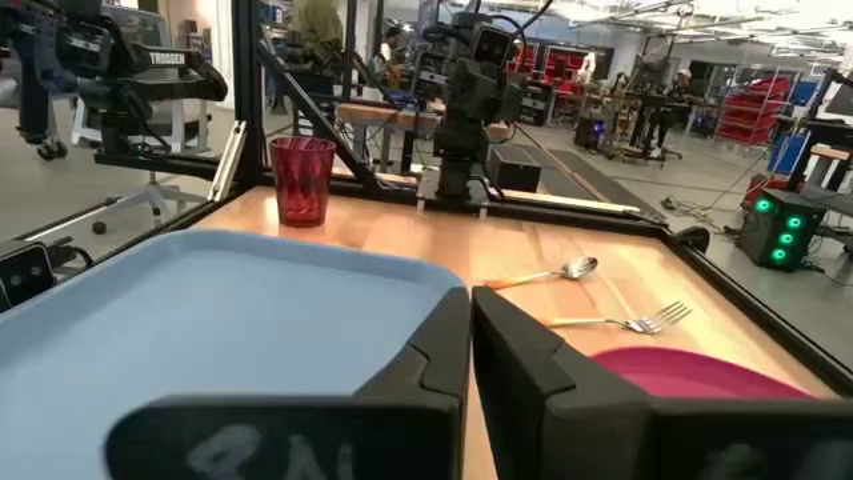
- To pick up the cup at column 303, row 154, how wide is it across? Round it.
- I'd put it at 7 centimeters.
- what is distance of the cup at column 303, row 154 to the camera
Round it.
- It's 57 centimeters away.
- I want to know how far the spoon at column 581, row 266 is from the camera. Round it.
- I'd estimate 58 centimeters.
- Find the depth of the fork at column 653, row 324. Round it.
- I'd estimate 47 centimeters.
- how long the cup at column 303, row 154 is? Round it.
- I'd put the cup at column 303, row 154 at 13 centimeters.
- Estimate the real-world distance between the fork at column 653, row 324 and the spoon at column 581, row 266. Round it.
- ~13 centimeters
